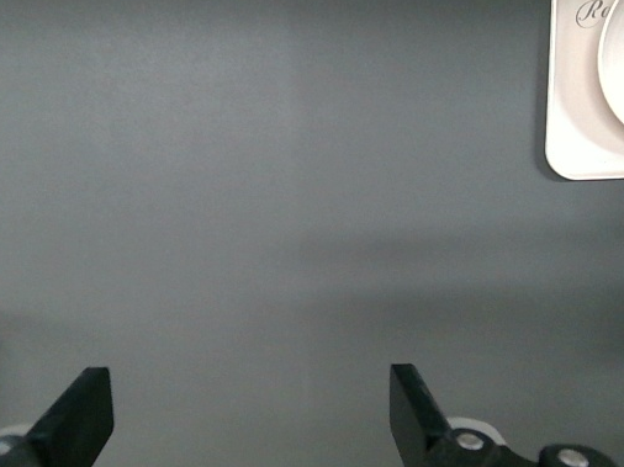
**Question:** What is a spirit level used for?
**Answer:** It is used to check whether a surface is perfectly horizontal or vertical.

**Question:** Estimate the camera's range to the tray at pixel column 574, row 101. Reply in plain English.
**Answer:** Depth: 51.4 cm.

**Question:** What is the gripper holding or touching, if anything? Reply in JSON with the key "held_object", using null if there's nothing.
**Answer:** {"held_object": null}

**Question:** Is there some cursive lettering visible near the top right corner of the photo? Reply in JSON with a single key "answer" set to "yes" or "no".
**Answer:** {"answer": "yes"}

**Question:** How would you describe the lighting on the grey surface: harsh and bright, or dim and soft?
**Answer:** Dim and soft

